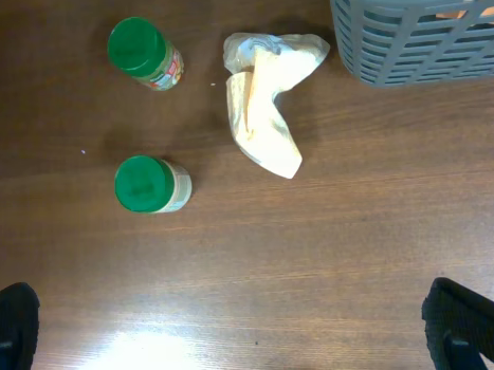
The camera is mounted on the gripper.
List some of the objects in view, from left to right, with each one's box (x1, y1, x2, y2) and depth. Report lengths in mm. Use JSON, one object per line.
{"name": "green-capped spice jar", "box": [108, 17, 184, 91], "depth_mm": 400}
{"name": "green-capped spice jar", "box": [114, 155, 193, 214], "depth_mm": 384}
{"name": "white plastic bag", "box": [223, 33, 330, 179], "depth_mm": 381}

